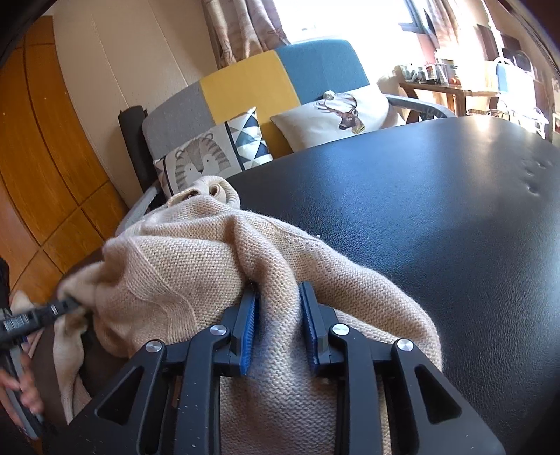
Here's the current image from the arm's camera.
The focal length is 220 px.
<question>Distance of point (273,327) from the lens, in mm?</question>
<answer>91 mm</answer>
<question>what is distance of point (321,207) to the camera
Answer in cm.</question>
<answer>24 cm</answer>
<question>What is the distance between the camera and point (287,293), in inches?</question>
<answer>4 in</answer>
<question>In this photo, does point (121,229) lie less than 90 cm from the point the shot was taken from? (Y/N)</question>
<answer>Y</answer>
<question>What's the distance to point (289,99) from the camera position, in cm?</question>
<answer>79 cm</answer>
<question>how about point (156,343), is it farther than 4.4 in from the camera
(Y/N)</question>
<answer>N</answer>
